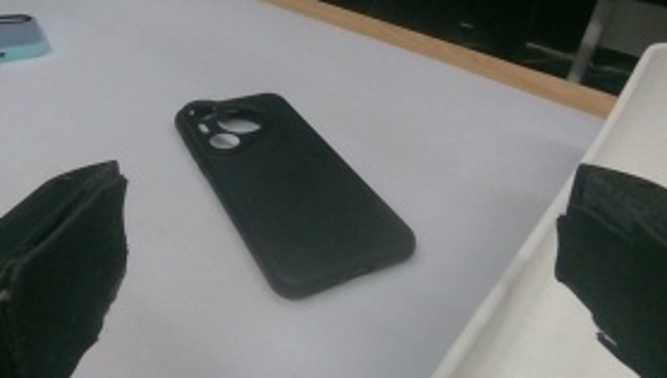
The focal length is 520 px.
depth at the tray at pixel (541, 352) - 223 millimeters.
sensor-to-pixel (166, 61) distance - 404 millimeters.
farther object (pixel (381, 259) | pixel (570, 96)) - Pixel (570, 96).
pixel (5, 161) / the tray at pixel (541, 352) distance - 291 millimeters.
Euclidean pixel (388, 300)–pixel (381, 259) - 19 millimeters.
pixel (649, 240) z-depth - 76 millimeters.
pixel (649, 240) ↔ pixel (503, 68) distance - 460 millimeters.
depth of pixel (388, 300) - 239 millimeters.
